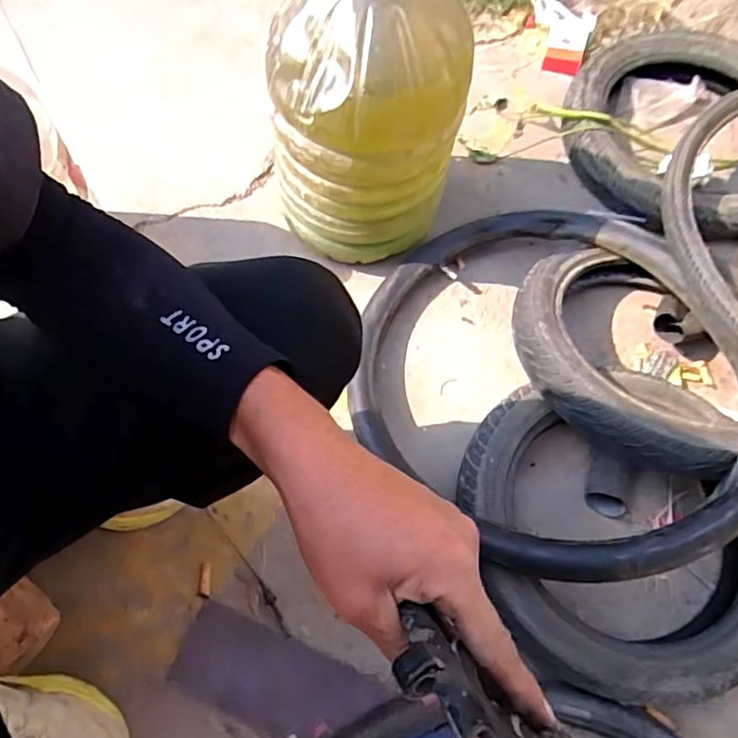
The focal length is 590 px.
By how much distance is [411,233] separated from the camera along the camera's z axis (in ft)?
2.576

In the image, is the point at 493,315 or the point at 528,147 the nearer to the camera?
the point at 493,315

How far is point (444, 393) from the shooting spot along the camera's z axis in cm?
76.8

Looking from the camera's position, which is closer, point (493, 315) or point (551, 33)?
point (493, 315)

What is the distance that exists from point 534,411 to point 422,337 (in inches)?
7.30

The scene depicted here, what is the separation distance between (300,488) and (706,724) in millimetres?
608

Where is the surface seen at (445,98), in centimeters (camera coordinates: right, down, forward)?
(7.6, -27.6, 60.8)

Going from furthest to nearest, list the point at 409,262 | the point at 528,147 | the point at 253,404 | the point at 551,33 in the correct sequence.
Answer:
the point at 551,33, the point at 528,147, the point at 409,262, the point at 253,404

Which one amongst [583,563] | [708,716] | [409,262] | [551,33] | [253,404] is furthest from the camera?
[551,33]

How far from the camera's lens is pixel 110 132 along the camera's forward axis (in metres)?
1.029

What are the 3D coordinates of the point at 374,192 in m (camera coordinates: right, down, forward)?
(0.004, -0.204, 0.681)

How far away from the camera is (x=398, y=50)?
21.67 inches

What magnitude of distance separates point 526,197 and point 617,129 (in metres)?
0.157

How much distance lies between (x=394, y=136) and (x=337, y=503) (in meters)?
0.452

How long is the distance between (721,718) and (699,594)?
120 mm

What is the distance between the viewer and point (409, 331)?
2.631 feet

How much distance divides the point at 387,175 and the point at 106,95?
0.678m

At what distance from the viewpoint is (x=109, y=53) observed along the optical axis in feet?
3.347

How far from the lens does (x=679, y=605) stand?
2.258 ft

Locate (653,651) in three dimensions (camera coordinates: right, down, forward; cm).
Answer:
(27.9, 28.0, 60.9)

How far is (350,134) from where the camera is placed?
0.593 meters

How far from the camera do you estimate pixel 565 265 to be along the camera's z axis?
772 mm

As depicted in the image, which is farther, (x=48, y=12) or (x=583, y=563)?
(x=48, y=12)
